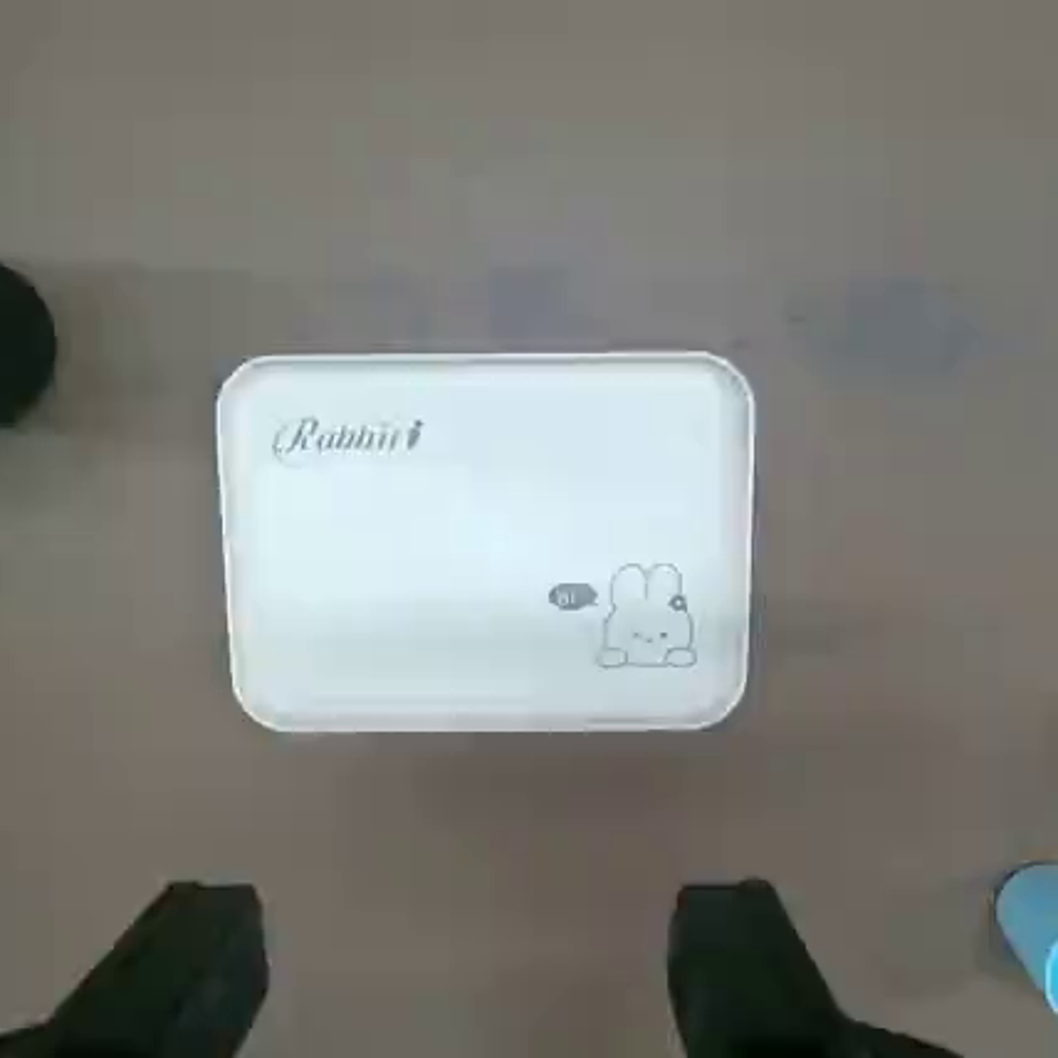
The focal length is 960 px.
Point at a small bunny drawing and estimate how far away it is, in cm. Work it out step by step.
Position in the image: (646, 624)
Edges: (647, 569), (647, 666)
Span in the image = 666 − 569 = 97 px
Real span ≈ 5.8 cm
Distance = focal length × real span / span in the image = 960 × 5.8 / 97 = 57.4 cm
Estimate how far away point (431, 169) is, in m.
0.532
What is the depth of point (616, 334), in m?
0.547
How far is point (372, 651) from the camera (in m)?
0.575
